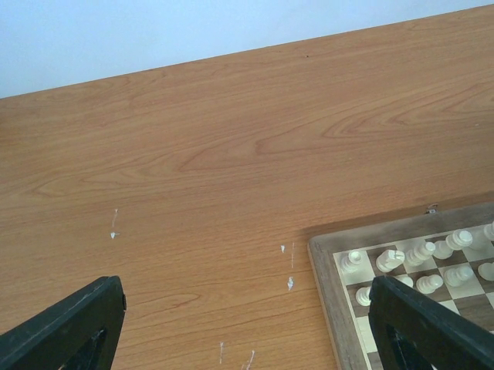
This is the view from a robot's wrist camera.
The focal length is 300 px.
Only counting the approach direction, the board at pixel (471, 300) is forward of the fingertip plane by 14 centimetres.
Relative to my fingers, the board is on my right.
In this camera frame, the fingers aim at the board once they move down.
